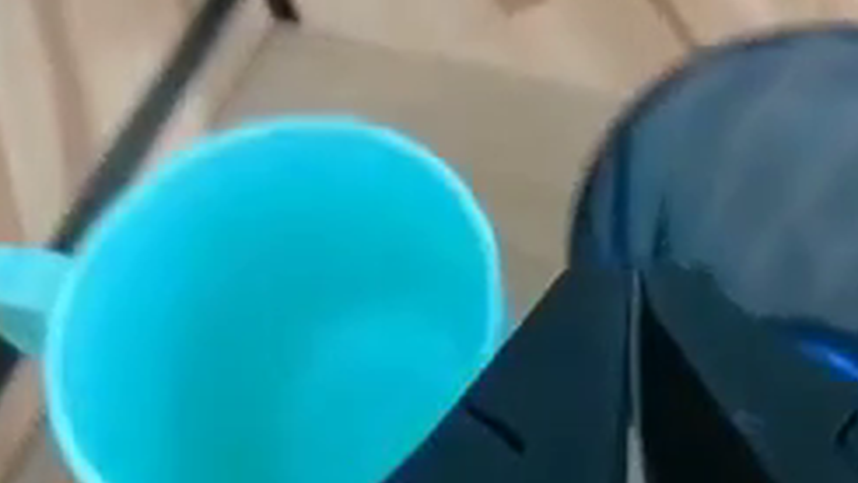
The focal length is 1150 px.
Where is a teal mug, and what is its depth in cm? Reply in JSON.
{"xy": [327, 348], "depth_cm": 27.3}
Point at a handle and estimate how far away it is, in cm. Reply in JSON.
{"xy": [15, 274], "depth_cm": 23.9}
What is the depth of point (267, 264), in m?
0.26
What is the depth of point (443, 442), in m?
0.07
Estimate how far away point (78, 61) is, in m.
0.57
